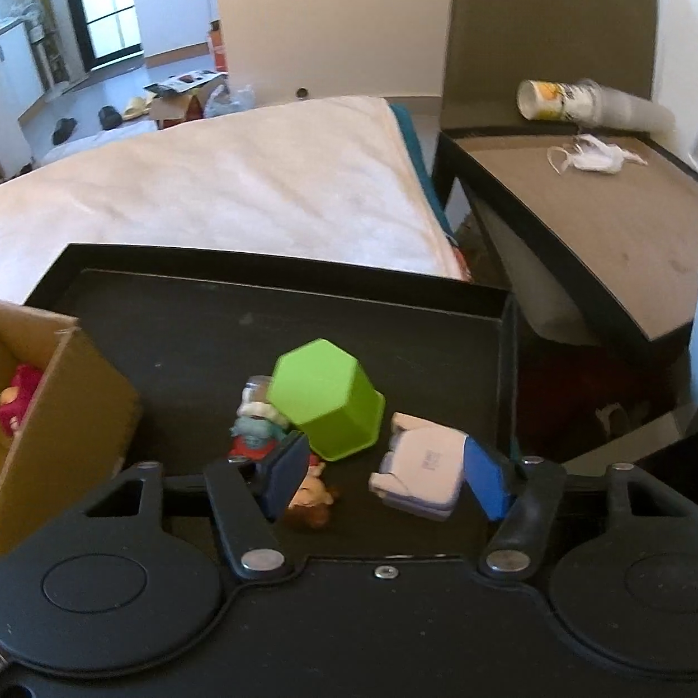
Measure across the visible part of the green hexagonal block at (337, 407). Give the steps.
Actual span: about 7.0 cm
Edges: (287, 352), (372, 446)
Span in pixels = sqrt((372 - 287)^2 + (446 - 352)^2) = 127 px
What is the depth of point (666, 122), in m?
0.53
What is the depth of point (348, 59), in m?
1.19
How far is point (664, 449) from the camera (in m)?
0.43
